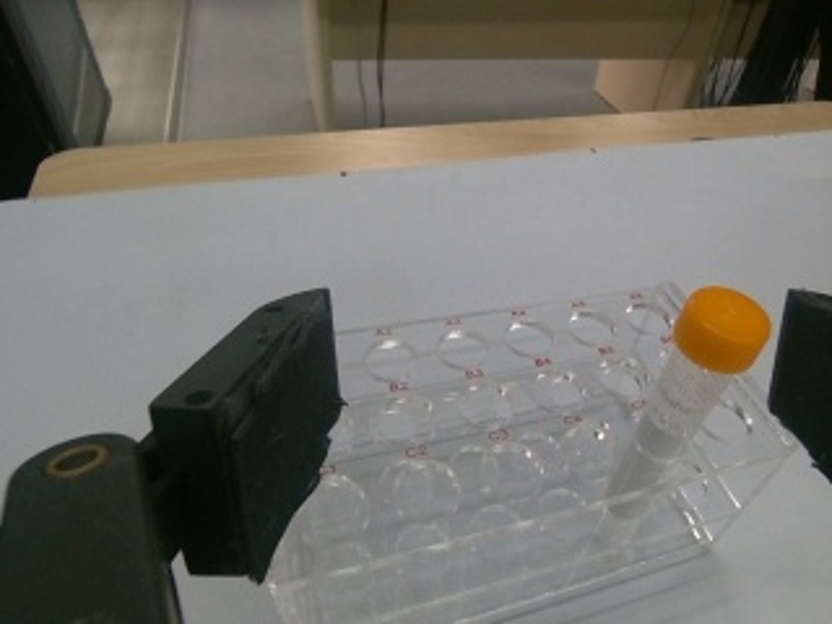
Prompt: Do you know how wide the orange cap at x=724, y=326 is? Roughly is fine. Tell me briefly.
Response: The real width of the orange cap at x=724, y=326 is roughly 2 cm.

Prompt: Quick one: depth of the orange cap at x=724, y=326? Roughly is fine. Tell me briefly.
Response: The depth of the orange cap at x=724, y=326 is 13 cm.

